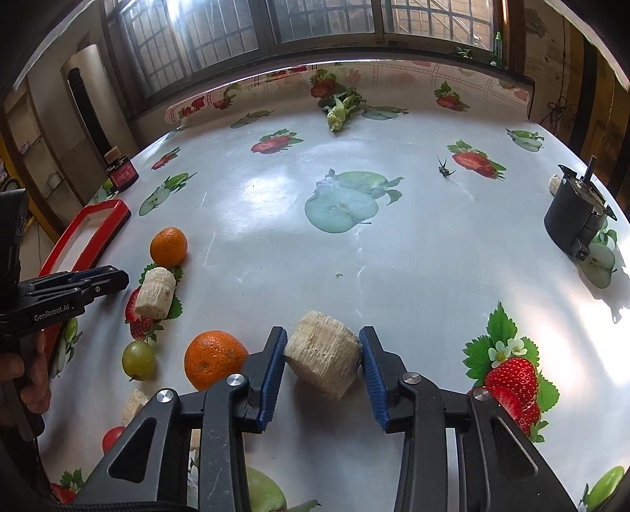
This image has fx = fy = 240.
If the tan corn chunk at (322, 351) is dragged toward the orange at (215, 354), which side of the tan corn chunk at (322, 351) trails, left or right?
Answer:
Right
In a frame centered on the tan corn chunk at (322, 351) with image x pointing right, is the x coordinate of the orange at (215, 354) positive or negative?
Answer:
Negative
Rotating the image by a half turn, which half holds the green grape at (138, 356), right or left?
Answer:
Right
